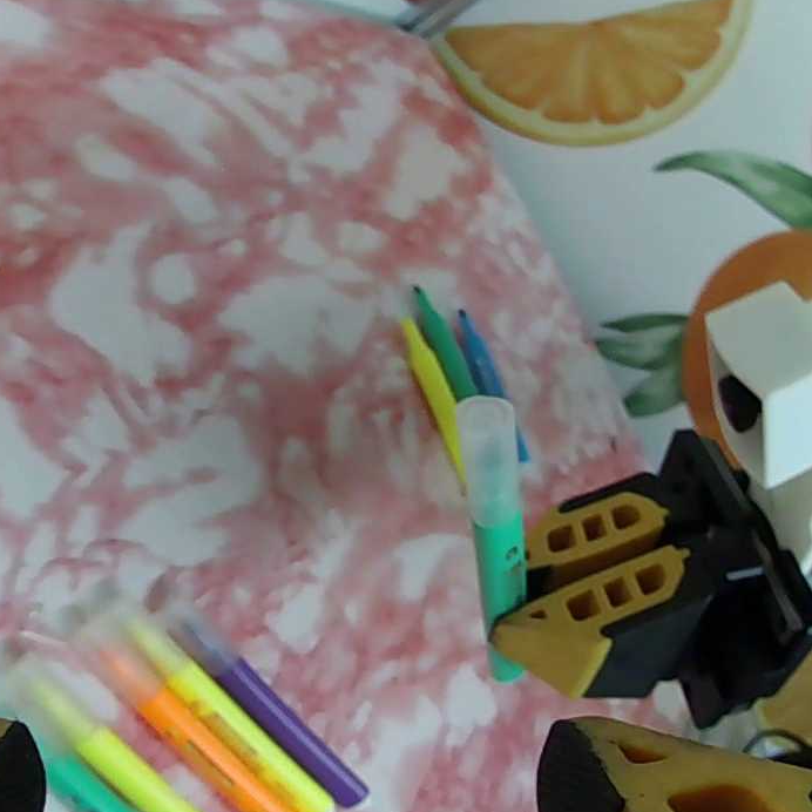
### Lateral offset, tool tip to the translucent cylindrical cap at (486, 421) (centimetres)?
Right: 6.0 centimeters.

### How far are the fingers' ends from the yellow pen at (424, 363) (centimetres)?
41.0 centimeters.

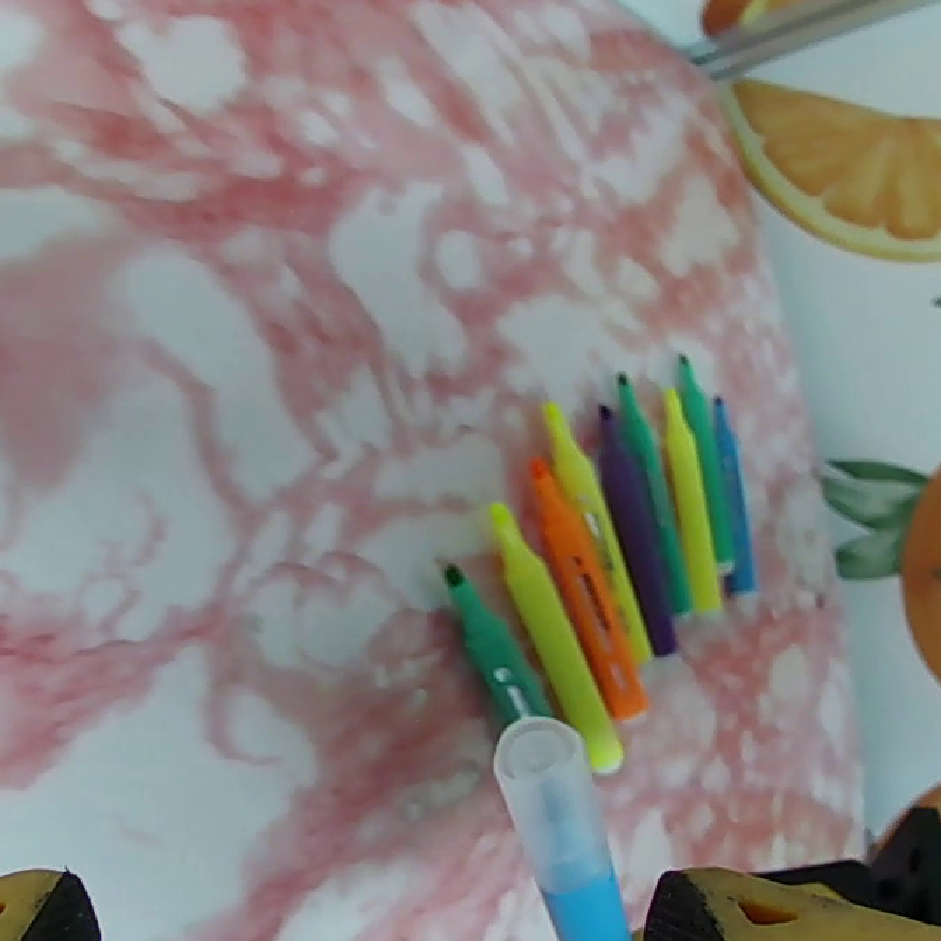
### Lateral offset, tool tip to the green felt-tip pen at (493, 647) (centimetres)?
Right: 5.6 centimeters.

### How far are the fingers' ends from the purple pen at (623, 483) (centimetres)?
34.5 centimeters.

